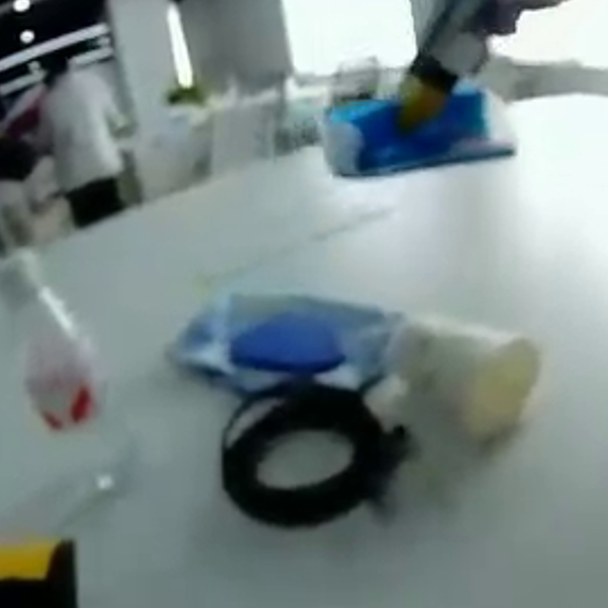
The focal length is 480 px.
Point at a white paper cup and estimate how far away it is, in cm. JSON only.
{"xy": [480, 371], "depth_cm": 27.6}
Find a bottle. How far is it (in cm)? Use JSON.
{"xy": [64, 378], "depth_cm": 25.7}
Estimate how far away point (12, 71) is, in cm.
394.9
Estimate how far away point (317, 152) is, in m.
1.130
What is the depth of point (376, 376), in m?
0.361
